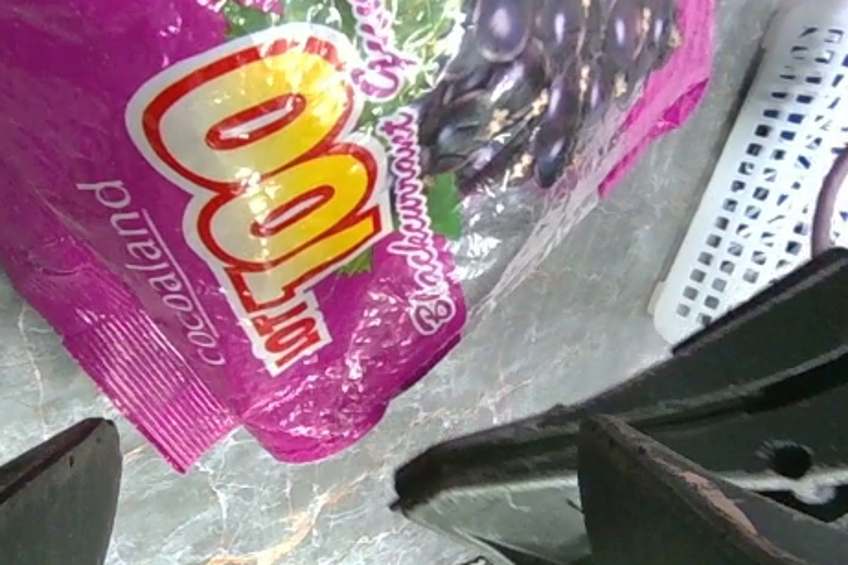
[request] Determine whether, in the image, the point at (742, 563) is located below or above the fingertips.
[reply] Below
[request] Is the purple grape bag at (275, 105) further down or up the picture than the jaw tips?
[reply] Up
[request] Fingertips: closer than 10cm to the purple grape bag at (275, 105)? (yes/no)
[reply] Yes
